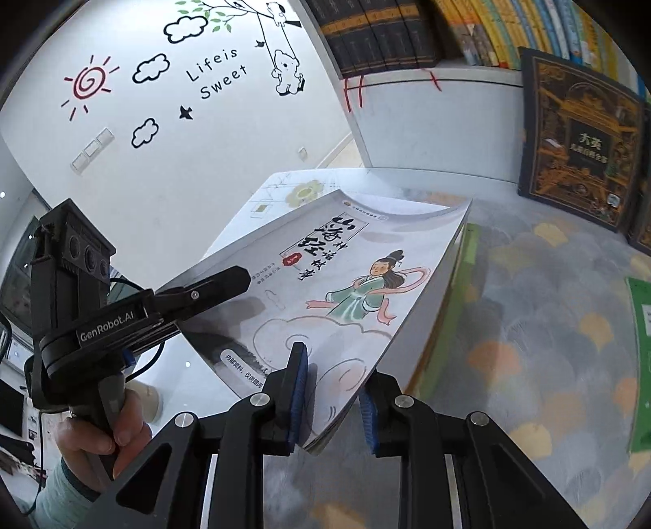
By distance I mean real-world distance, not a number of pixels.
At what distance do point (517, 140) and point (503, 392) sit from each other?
0.342 m

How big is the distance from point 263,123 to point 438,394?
5.918 ft

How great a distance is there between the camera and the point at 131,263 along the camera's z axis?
1003 millimetres

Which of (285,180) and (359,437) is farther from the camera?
(285,180)

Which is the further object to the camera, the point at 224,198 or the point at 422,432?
the point at 224,198

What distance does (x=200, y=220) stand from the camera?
4.210 feet

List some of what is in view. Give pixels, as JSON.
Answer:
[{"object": "patterned tabletop", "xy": [549, 326]}]

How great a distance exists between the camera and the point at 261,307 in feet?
0.514

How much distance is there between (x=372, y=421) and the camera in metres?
0.071

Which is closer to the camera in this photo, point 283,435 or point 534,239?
point 283,435

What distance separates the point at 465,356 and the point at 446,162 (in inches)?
12.76

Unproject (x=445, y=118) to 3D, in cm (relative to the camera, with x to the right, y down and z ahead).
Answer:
(17.9, -25.8, 28.8)

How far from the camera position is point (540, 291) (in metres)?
0.207

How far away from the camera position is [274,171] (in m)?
1.624

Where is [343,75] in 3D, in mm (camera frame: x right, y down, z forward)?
(26, -352, 306)

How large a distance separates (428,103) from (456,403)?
0.395 meters

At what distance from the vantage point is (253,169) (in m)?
1.484

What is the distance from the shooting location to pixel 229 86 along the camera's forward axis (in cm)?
110.8
